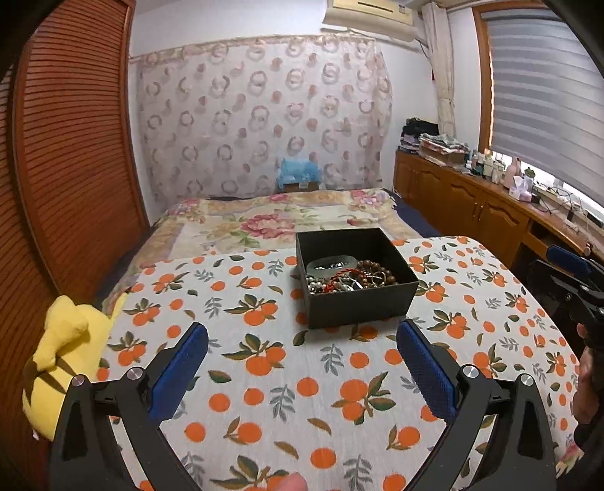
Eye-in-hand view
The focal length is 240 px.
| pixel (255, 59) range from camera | 150.0cm. |
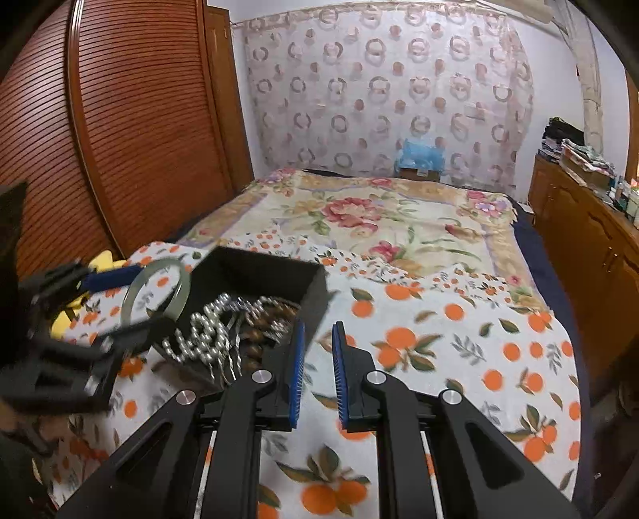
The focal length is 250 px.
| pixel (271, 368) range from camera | 8.7cm. |
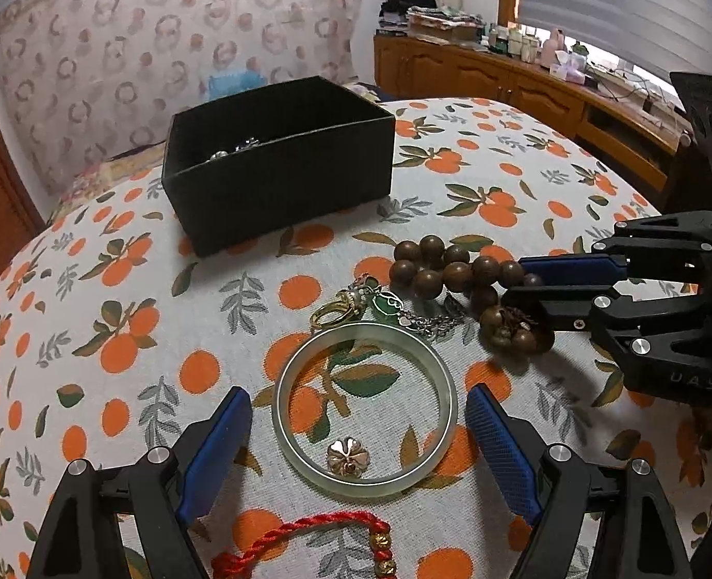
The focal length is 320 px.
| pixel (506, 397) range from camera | 11.8cm. |
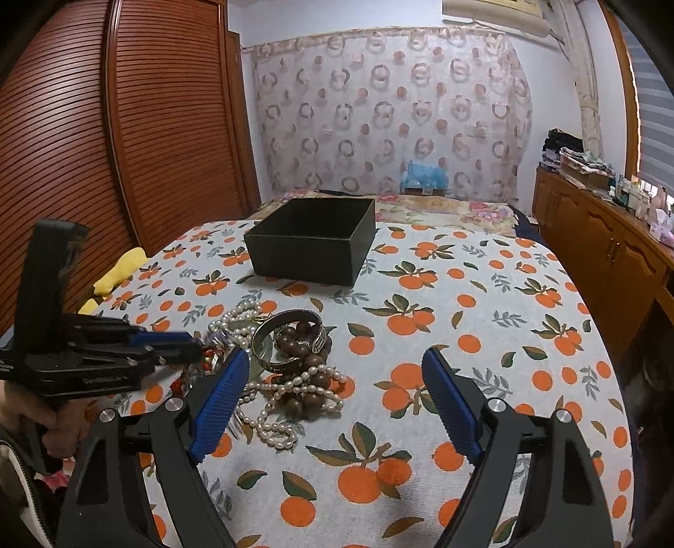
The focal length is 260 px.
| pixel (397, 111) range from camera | 166.5cm. |
